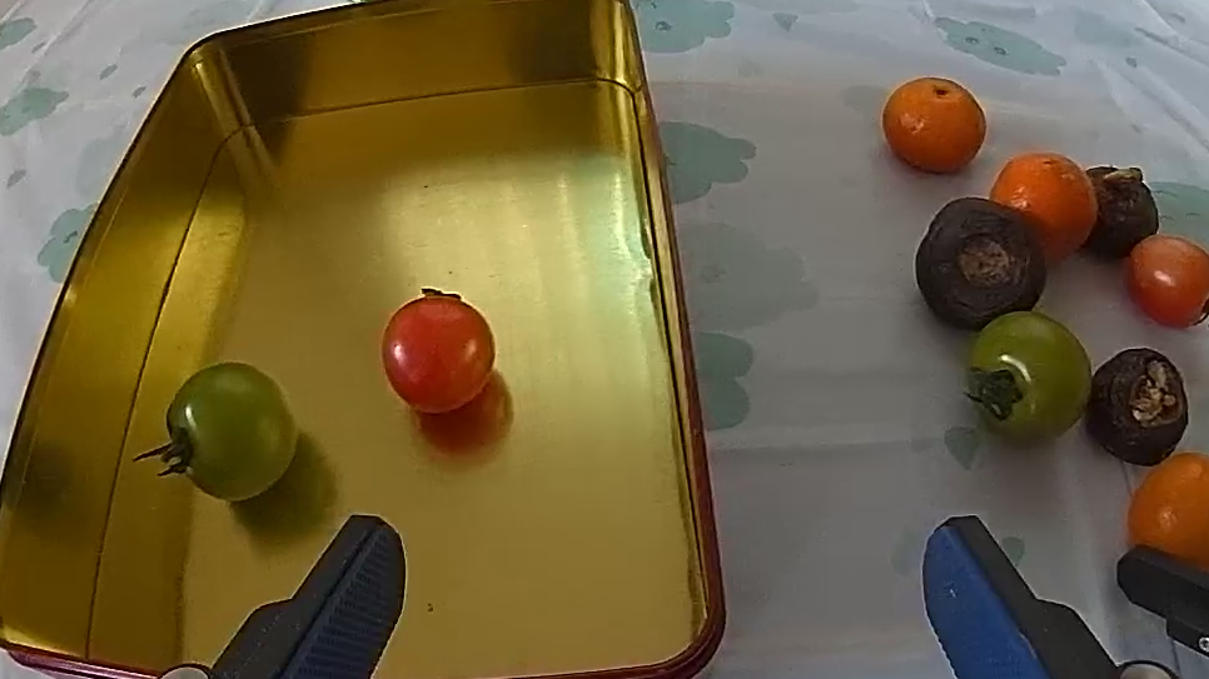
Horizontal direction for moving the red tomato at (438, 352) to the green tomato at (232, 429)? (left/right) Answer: left
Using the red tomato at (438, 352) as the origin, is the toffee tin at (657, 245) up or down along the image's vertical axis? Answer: up
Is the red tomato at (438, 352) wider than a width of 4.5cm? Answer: No
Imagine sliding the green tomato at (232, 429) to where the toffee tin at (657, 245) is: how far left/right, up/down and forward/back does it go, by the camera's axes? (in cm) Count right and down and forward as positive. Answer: +10.8, -4.6, +1.8
